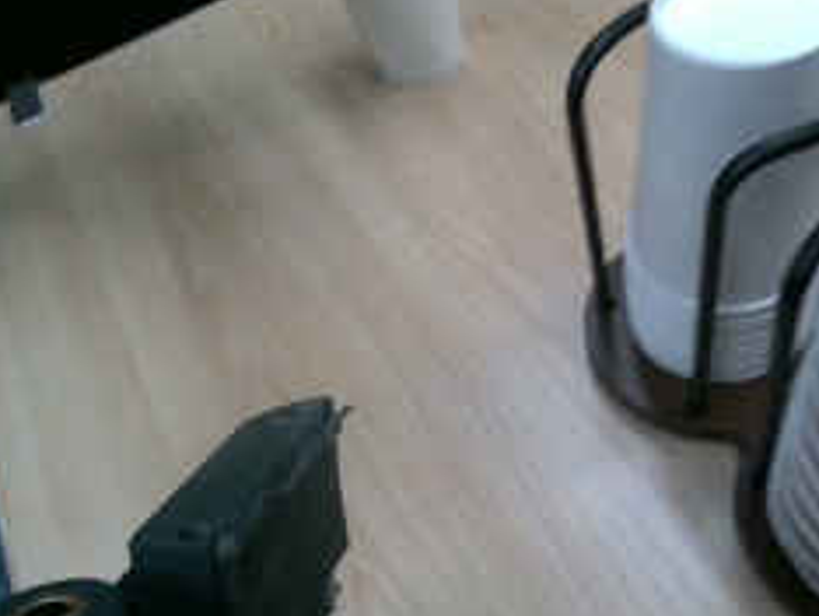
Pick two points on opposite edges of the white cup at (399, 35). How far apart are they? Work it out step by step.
Physical span ≈ 5.6 cm
Edges: (362, 35), (460, 35)
Apparent span = 460 − 362 = 98 px
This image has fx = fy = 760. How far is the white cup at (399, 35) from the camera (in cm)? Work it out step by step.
Depth = focal length × physical span ÷ apparent span = 760 × 5.6 ÷ 98 = 43.4 cm
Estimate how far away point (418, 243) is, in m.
0.382
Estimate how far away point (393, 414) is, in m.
0.330
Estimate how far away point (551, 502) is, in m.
0.297
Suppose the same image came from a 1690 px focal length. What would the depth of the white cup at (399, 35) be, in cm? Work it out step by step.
Depth = focal length × physical span ÷ apparent span = 1690 × 5.6 ÷ 98 = 96.6 cm
